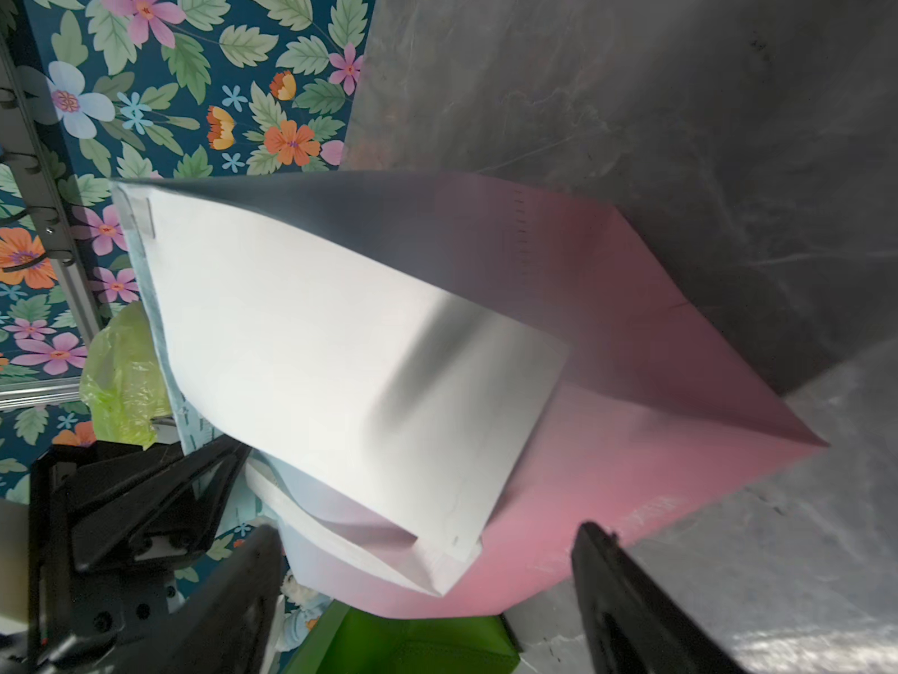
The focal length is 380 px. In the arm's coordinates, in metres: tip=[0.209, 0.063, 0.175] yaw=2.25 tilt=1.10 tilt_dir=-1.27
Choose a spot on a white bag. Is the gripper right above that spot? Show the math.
White bag: pixel (374, 546)
Going straight down, the gripper lands at: (588, 481)
Gap right in the image ≈ -0.066 m
Gap up in the image ≈ -0.047 m
Image right, in the arm's axes = (cos(yaw), sin(yaw)) = (cos(2.25), sin(2.25)) = (-0.628, 0.778)
Image up, in the arm's axes = (-sin(yaw), cos(yaw)) = (-0.778, -0.628)
Move = gap right * image right + gap up * image up = -0.066 * (-0.628, 0.778) + (-0.047) * (-0.778, -0.628) = (0.078, -0.022) m
Goal = tip + move = (0.209, 0.063) + (0.078, -0.022) = (0.287, 0.041) m
Distance to move = sqrt(0.078^2 + (-0.022)^2) = 0.081 m
Lined up (within 0.02 m)? 0.081 >= 0.02, so no
